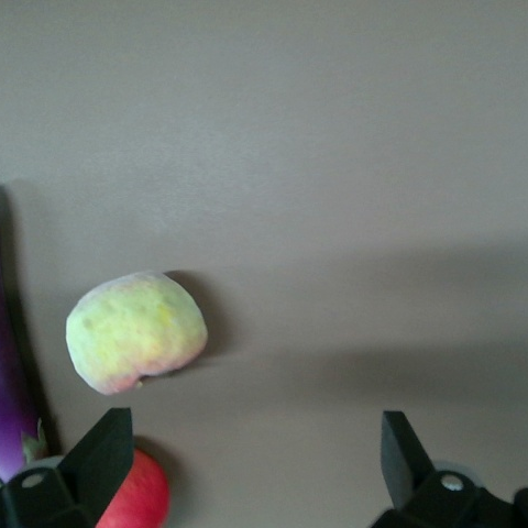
Query: How far apart sideways are the gripper tips and the red apple, and in what direction? Round it.
Result: Left by 8 cm
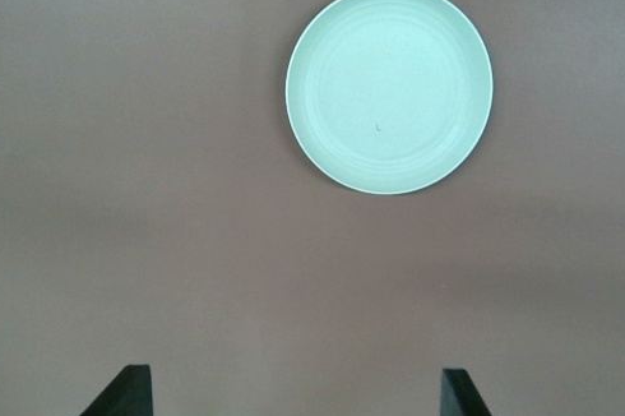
Query: How far apart sideways are the gripper tips and the plate @ x=388, y=83, and in what direction? Round it.
Result: Right by 8 cm
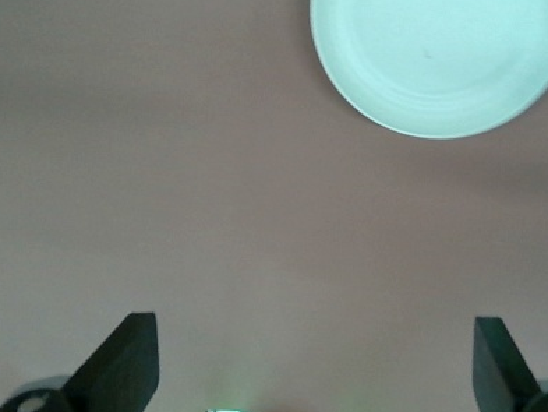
Query: How far apart sideways are the gripper tips and the plate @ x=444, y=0, and in what direction? Round it.
Result: Right by 9 cm
